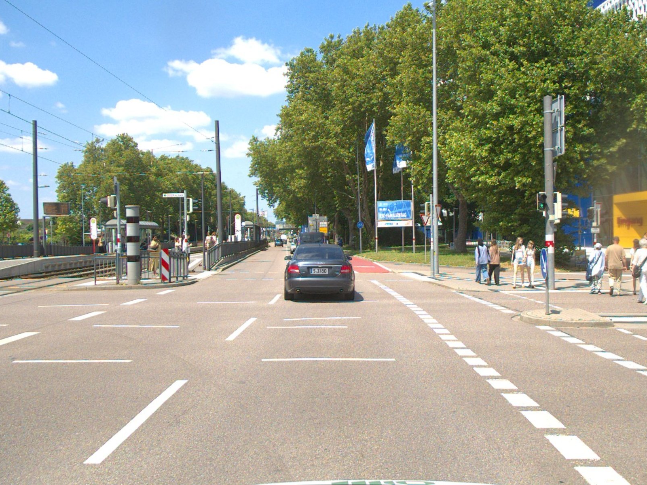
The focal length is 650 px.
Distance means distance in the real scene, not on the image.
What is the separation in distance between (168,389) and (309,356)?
2300 mm

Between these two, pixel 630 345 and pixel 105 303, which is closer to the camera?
pixel 630 345

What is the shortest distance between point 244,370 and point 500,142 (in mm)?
33310

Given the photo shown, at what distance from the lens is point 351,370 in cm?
765

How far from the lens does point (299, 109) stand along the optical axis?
204 ft

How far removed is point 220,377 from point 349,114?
50913mm

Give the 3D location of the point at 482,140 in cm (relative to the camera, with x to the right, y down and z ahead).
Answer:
(950, -581, 3865)

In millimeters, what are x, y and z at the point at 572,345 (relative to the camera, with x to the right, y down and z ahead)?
(3706, 1458, 9579)

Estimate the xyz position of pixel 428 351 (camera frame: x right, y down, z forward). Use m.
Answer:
(1.45, 1.44, 8.98)

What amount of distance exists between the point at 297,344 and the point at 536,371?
3.55m

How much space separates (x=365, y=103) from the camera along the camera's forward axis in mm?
56640

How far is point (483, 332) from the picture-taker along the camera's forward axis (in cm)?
1088

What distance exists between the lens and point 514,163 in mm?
36054

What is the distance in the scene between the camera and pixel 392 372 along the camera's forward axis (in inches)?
291

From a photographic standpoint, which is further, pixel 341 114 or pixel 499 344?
pixel 341 114

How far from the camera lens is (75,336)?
1051 cm

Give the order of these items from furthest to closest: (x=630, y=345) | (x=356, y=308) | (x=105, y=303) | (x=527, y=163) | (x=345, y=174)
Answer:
(x=345, y=174) → (x=527, y=163) → (x=105, y=303) → (x=356, y=308) → (x=630, y=345)

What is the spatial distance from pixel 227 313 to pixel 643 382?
8682 mm

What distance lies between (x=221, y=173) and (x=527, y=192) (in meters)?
19.8

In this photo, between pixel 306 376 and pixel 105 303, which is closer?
pixel 306 376

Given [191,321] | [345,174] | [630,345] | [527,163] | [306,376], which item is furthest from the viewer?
[345,174]

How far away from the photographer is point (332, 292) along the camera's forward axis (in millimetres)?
16144

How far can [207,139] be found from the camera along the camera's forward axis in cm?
4349
